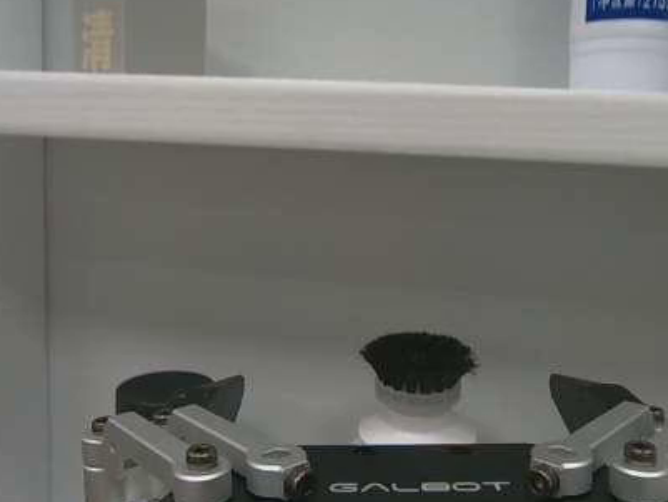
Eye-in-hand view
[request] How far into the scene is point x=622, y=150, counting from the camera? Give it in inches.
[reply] Approx. 6.0 in
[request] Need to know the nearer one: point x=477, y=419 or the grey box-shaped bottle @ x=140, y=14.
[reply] The grey box-shaped bottle @ x=140, y=14
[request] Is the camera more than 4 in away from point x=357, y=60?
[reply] Yes
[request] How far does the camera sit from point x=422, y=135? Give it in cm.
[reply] Approx. 16.1 cm
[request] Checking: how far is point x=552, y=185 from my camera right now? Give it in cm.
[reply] Approx. 24.4 cm
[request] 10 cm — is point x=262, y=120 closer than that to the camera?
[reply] No
